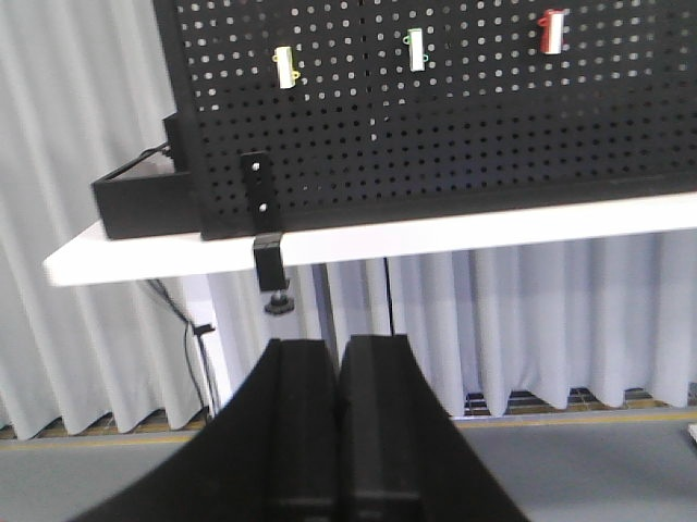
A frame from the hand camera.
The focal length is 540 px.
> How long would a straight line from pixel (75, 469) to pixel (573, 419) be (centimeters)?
136.8 cm
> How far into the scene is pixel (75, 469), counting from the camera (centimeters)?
151.3 cm
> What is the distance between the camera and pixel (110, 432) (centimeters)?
161.5 cm
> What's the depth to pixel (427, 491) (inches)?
2.8 in
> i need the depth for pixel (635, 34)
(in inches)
20.5 in
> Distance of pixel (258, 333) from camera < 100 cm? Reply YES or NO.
NO
